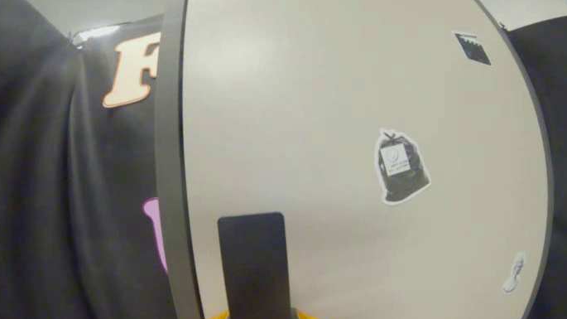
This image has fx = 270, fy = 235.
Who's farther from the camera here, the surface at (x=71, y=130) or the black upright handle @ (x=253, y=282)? The surface at (x=71, y=130).
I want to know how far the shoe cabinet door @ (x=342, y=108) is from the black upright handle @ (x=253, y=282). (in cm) 12.1 cm.
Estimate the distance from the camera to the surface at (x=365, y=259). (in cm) 14.6 cm.
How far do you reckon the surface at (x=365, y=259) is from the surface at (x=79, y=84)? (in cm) 96.7 cm.
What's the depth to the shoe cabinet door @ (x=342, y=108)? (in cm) 15.9 cm.
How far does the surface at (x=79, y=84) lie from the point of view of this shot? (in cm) 68.1 cm.
